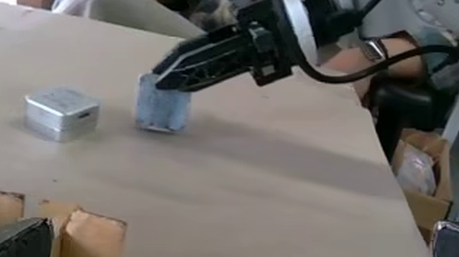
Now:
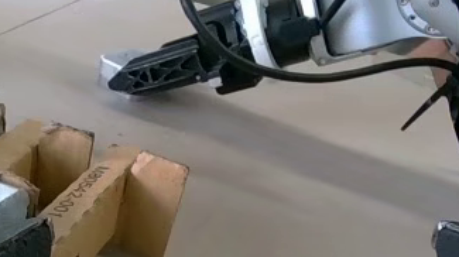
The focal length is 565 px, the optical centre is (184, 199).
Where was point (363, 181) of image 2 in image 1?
[302, 206]
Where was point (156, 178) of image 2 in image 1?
[92, 237]
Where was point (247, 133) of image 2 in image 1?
[183, 166]
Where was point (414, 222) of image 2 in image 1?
[355, 245]
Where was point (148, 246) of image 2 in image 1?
out of view
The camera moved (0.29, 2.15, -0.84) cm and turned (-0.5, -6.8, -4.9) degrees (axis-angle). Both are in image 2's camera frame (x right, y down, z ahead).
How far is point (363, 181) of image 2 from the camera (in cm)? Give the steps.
Match in image 1: (302, 206)
Lens distortion: small
With the camera's turn undone = (302, 206) rotated by (0.5, 6.8, 4.9) degrees = (373, 215)
Parallax in y = 215 − 181 = 34 px
Pixels from centre = 215 − 199 = 16 px
Depth = (focal length × move down − pixels from centre × move ahead) ÷ parallax = (565 × 2.15 − 16 × (-0.84)) ÷ 34 = (1214.75 − (-13.44)) ÷ 34 = 1228.19 ÷ 34 = 36.1 cm
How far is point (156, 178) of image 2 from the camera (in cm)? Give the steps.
Match in image 1: (92, 237)
Lens distortion: small
With the camera's turn undone = (92, 237) rotated by (0.5, 6.8, 4.9) degrees = (157, 227)
Parallax in y = 227 − 178 = 49 px
Pixels from centre = 227 − 199 = 28 px
Depth = (focal length × move down − pixels from centre × move ahead) ÷ parallax = (565 × 2.15 − 28 × (-0.84)) ÷ 49 = (1214.75 − (-23.52)) ÷ 49 = 1238.27 ÷ 49 = 25.3 cm
